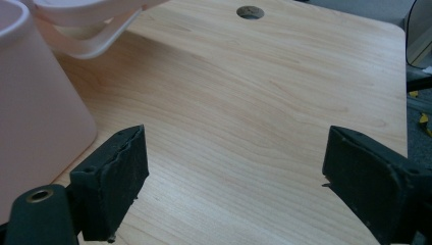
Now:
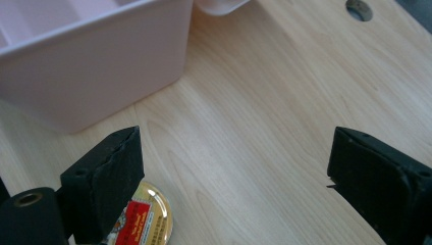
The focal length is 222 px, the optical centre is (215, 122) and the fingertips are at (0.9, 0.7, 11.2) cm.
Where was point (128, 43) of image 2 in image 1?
out of view
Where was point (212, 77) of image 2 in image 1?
[133, 120]
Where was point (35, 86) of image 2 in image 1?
out of view
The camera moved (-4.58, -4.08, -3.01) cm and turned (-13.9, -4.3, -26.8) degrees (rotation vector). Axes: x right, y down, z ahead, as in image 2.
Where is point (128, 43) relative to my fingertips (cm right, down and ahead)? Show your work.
Match in image 1: out of view, so can't triangulate
Estimated depth ≈ 15.1 cm
Right of the camera = (x - centre x) * depth / focal length = (128 - 215) * 15.1 / 222 = -5.9 cm
Down from the camera = (y - centre y) * depth / focal length = (43 - 122) * 15.1 / 222 = -5.4 cm
Offset = (right, down, depth) - fingertips = (-5.9, -5.4, 15.1) - (0.9, 0.7, 11.2) = (-6.8, -6.1, 3.9) cm
Between the fingers? no
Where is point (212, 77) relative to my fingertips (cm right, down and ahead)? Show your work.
Match in image 1: (133, 120)
Lens distortion: small
Without the rotation = (133, 120) rotated by (13.9, 4.3, 26.8) degrees = (170, 33)
Shift in y = 33 - 77 = -44 px
Pixels from centre = 33 - 122 = -89 px
Depth = (focal length * move down - pixels from centre * move ahead) / shift = (222 * (-4.08) - (-89) * (-3.01)) / (-44) = (-905.76 - 267.89) / (-44) = -1173.65 / (-44) = 26.7 cm
Right of the camera = (x - centre x) * depth / focal length = (212 - 215) * 26.7 / 222 = -0.4 cm
Down from the camera = (y - centre y) * depth / focal length = (77 - 122) * 26.7 / 222 = -5.4 cm
Offset = (right, down, depth) - fingertips = (-0.4, -5.4, 26.7) - (0.9, 0.7, 11.2) = (-1.3, -6.1, 15.5) cm
Between the fingers? no
